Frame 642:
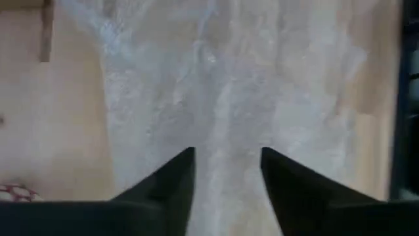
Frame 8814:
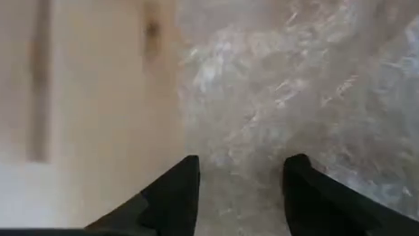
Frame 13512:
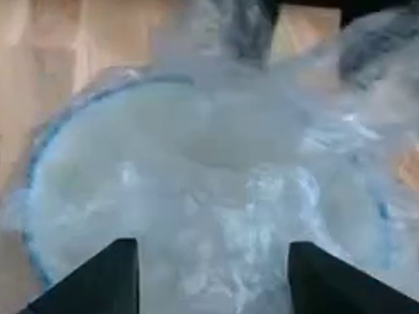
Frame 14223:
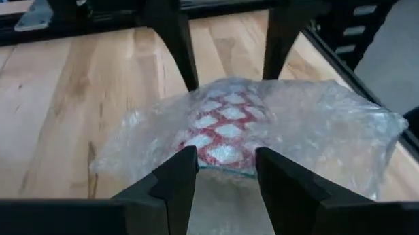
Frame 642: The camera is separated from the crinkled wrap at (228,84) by 0.211 m.
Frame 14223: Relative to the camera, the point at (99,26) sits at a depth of 0.345 m.
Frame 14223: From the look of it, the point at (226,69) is 0.275 m from the camera.
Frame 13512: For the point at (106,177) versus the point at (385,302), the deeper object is the point at (106,177).
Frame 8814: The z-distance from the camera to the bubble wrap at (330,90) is 0.096 m.
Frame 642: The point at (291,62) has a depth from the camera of 0.216 m.
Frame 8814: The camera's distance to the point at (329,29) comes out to 0.097 m.
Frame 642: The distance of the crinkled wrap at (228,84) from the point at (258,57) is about 0.040 m.
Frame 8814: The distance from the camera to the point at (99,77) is 0.120 m.
